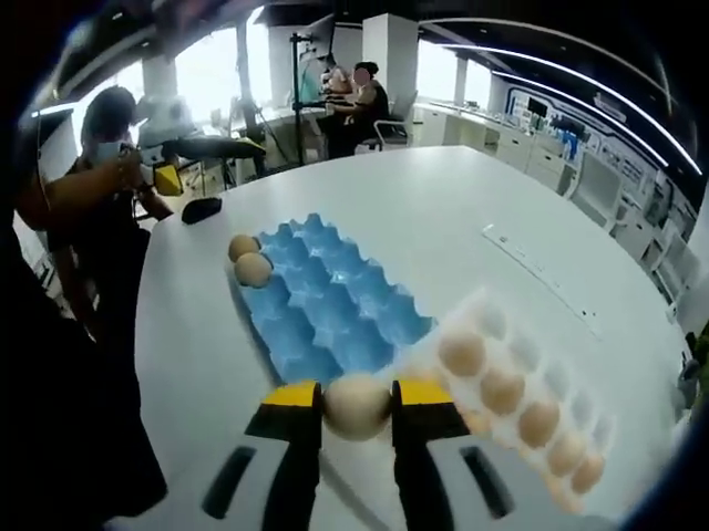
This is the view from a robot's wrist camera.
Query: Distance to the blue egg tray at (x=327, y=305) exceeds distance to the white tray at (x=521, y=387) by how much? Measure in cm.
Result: approximately 9.0 cm
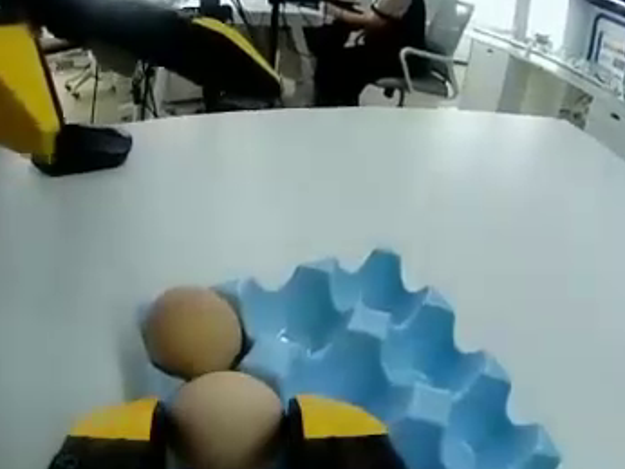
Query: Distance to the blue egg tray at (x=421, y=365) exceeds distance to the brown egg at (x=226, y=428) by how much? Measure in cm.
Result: approximately 7.8 cm
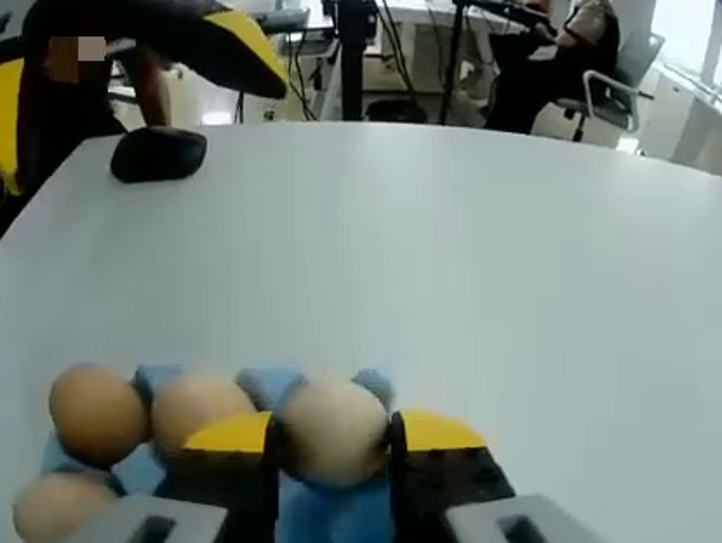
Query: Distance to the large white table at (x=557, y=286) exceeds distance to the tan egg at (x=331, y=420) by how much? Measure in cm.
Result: approximately 12.2 cm
